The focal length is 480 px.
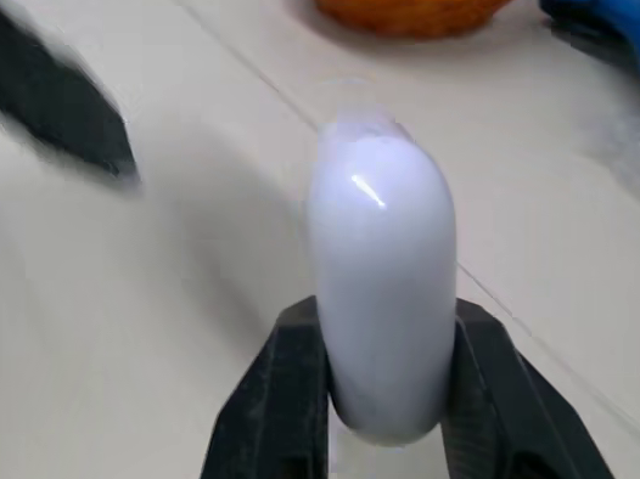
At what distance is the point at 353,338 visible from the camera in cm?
6.8

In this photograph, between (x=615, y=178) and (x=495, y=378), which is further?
(x=615, y=178)

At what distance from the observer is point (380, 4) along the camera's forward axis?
42.5cm

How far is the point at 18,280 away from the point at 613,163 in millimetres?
415

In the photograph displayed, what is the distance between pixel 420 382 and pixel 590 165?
1.165 feet

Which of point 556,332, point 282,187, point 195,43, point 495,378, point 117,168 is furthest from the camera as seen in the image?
point 195,43

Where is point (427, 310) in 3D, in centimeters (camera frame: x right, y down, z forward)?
(1.6, 1.0, 6.7)

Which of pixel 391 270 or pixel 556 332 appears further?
pixel 556 332

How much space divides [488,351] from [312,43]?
0.45 metres

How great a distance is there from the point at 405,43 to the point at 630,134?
0.22 m

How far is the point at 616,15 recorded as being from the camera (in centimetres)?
40.3

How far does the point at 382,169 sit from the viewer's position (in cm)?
6.8

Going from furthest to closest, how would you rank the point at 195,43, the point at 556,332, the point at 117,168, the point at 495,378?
1. the point at 195,43
2. the point at 556,332
3. the point at 117,168
4. the point at 495,378

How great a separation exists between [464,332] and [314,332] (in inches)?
0.93

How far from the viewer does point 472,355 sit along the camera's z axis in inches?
2.66

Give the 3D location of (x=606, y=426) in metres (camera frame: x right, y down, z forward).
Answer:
(0.145, 0.094, 0.226)

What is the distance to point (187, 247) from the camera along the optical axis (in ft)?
0.97

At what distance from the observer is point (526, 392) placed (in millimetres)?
61

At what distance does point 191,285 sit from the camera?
27.9 centimetres

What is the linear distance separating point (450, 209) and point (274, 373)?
0.116 ft

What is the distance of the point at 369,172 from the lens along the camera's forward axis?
68 millimetres

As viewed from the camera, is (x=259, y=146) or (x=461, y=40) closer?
(x=259, y=146)

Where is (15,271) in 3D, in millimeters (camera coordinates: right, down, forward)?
(-181, 19, 284)
